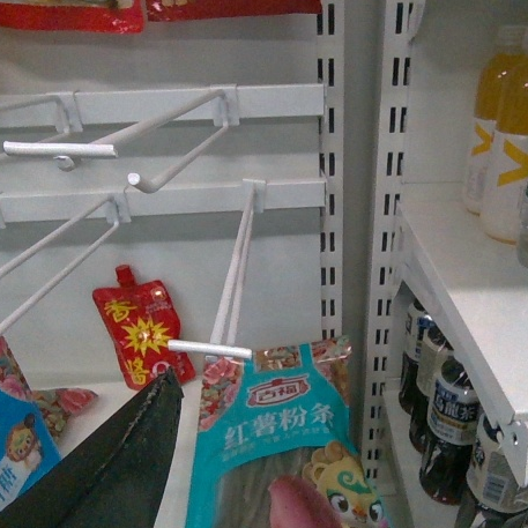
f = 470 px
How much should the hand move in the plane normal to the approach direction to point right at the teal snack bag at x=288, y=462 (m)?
Left 0.048 metres and down 0.313 metres.
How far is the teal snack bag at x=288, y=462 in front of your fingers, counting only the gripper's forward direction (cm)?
~23.3 centimetres.
